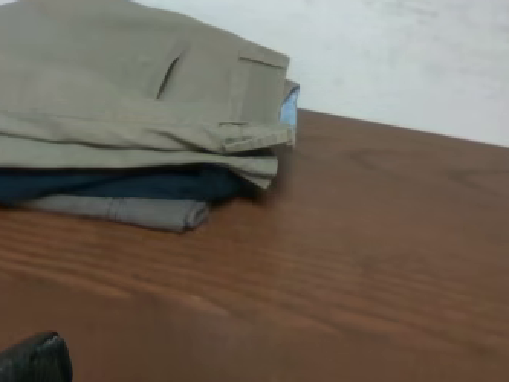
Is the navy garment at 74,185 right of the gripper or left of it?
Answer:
Left.
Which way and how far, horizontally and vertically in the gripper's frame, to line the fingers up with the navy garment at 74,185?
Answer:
Left: 16.6 cm, down: 8.8 cm.
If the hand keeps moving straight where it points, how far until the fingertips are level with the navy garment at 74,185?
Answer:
24.7 cm.
